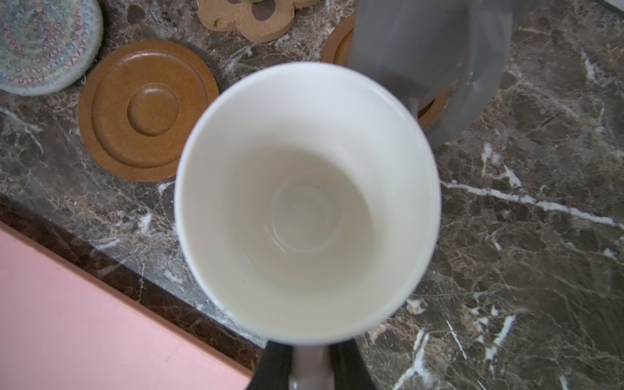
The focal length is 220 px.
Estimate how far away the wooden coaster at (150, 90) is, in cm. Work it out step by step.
Actual size ≈ 10.8 cm
Edge pixels: (107, 170), (176, 43)
Size in the image = √((176 − 107)² + (170 − 43)²) = 145 px
Depth = focal length × actual size ÷ size in the image = 220 × 10.8 ÷ 145 = 16.4 cm
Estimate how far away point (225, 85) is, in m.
0.186
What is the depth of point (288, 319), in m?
0.066
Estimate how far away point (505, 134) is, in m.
0.189
